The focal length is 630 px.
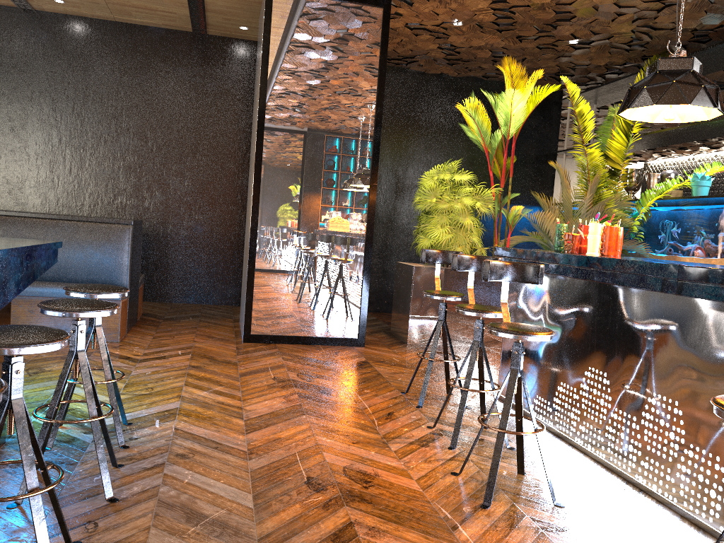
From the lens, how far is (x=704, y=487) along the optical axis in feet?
9.17

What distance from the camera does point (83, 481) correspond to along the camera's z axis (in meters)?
2.80

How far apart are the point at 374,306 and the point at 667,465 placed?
6.53 meters

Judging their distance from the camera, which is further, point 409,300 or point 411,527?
point 409,300

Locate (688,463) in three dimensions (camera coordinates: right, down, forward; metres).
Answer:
(1.51, 0.89, 2.90)

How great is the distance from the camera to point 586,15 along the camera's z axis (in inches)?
258

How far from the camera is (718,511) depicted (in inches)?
107

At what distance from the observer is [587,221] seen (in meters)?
6.84

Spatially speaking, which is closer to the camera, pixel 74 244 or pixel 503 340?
pixel 503 340

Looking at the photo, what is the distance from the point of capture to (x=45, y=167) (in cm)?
829

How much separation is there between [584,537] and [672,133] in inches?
244

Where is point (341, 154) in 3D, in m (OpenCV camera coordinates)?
(-0.21, -1.19, 6.37)

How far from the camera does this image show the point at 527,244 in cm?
988

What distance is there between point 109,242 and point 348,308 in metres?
2.43

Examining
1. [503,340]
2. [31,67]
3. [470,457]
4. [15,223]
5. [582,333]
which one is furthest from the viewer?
[31,67]

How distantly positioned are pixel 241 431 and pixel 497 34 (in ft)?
18.8

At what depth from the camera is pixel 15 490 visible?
2.66 meters

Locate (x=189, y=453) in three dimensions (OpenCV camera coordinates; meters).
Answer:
(-0.89, 0.94, 3.22)

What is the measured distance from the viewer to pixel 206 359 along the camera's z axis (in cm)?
541

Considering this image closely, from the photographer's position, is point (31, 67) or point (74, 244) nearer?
point (74, 244)

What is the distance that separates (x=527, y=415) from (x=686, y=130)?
15.0 feet

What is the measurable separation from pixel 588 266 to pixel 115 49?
7236mm

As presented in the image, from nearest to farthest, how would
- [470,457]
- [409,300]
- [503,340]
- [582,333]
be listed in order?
1. [470,457]
2. [582,333]
3. [503,340]
4. [409,300]
